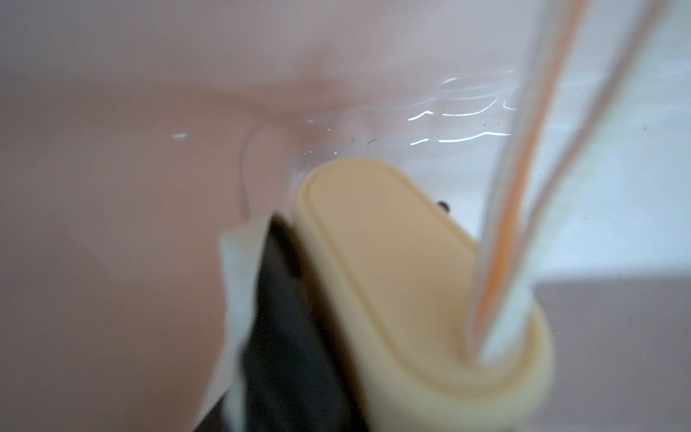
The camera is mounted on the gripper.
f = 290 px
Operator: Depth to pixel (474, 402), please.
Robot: 3.2 inches
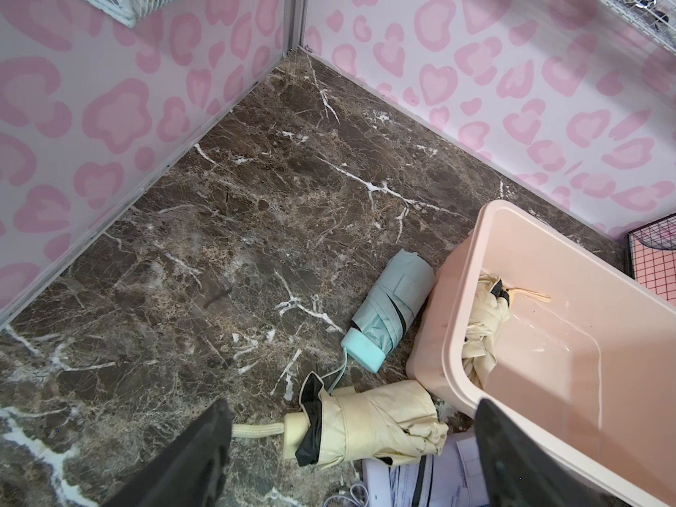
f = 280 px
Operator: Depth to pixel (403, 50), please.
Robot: 19.9 inches
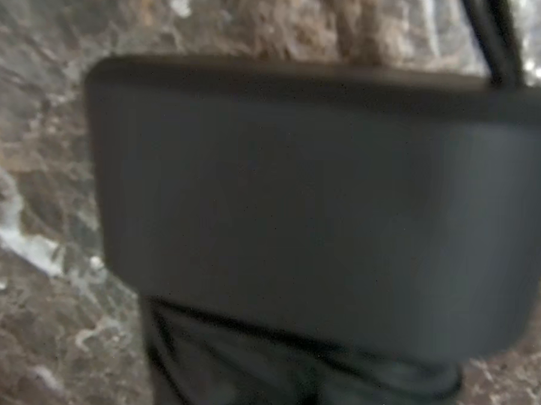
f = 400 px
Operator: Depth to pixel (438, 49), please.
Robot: 2.8 inches
